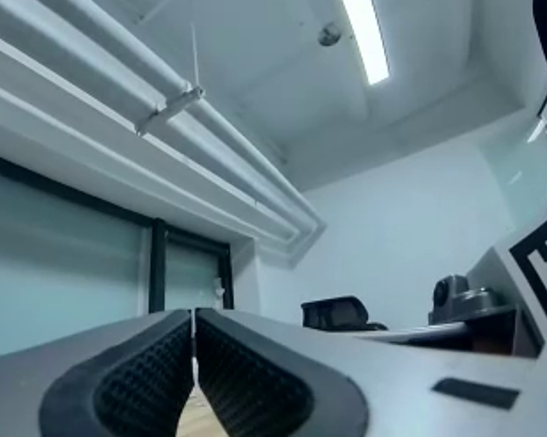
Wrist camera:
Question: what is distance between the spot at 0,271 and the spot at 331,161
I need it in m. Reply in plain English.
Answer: The Euclidean distance from the spot at 0,271 to the spot at 331,161 measures 3.27 m.

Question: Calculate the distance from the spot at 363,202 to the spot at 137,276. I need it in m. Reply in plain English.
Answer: The straight-line distance between the spot at 363,202 and the spot at 137,276 is 2.41 m.

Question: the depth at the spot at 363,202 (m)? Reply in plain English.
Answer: The spot at 363,202 sits 3.01 m from the camera.

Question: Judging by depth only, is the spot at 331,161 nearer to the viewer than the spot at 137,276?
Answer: nope

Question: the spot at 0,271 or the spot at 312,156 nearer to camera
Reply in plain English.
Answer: Of the spot at 0,271 and the spot at 312,156, the camera is closer to the spot at 0,271.

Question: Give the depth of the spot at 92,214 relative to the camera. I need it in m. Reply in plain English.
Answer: The spot at 92,214 has a depth from the camera of 1.27 m.

